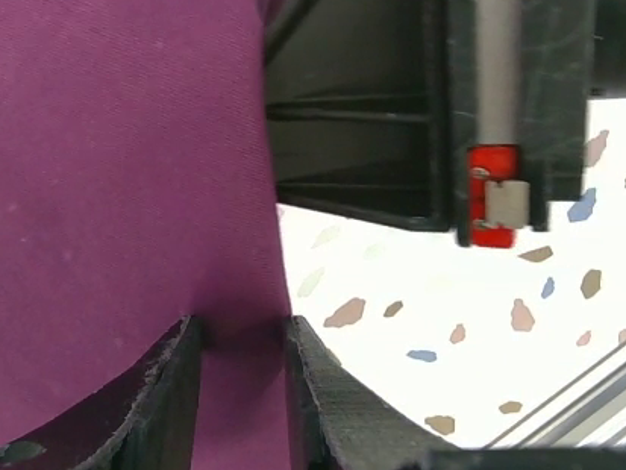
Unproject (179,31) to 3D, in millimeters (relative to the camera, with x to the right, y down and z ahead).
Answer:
(-32, -49, 138)

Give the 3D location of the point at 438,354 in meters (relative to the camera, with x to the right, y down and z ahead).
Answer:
(0.060, 0.057, 0.289)

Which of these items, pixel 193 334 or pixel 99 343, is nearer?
pixel 193 334

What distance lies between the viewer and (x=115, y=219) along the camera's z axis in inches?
5.78

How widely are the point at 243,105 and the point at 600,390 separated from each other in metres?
0.281

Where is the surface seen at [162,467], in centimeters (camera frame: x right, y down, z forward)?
(-2.3, 3.5, 8.9)

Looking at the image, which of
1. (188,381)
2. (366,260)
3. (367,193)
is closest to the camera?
(188,381)

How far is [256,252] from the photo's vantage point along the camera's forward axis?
0.484ft

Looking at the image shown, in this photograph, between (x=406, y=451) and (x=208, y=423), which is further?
(x=208, y=423)

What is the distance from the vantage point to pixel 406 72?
12.4 centimetres

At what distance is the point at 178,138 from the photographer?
5.55 inches

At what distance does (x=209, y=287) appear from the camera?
151 mm

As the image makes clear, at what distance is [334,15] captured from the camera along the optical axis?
12.8 centimetres

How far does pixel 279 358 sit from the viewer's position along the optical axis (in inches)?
6.23

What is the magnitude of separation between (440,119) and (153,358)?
70 millimetres

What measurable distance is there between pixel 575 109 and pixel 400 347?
200mm

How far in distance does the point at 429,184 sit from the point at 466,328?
0.571ft

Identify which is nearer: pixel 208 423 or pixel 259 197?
pixel 259 197

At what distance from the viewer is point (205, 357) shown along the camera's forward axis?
158mm

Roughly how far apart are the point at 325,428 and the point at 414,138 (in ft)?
0.232

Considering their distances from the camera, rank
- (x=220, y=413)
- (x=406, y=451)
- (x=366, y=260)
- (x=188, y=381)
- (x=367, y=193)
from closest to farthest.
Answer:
(x=406, y=451)
(x=188, y=381)
(x=367, y=193)
(x=220, y=413)
(x=366, y=260)

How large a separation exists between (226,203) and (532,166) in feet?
0.235

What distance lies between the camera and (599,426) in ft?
1.105
